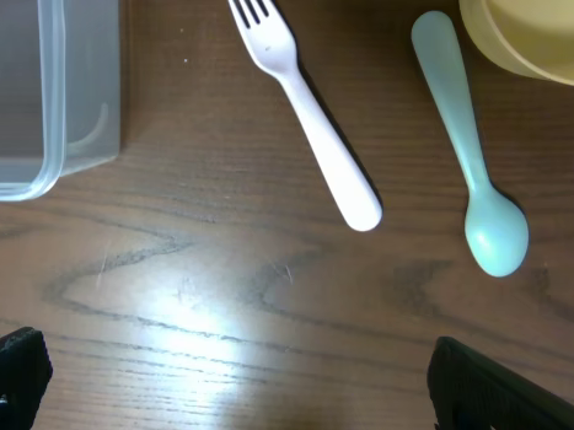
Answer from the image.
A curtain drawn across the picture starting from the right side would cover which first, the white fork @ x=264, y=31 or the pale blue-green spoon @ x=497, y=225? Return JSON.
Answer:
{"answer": "the pale blue-green spoon"}
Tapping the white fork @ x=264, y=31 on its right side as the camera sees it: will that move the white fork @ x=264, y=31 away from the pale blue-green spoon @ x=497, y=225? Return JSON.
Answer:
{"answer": "yes"}
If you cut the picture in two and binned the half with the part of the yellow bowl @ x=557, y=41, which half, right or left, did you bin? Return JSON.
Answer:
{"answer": "right"}
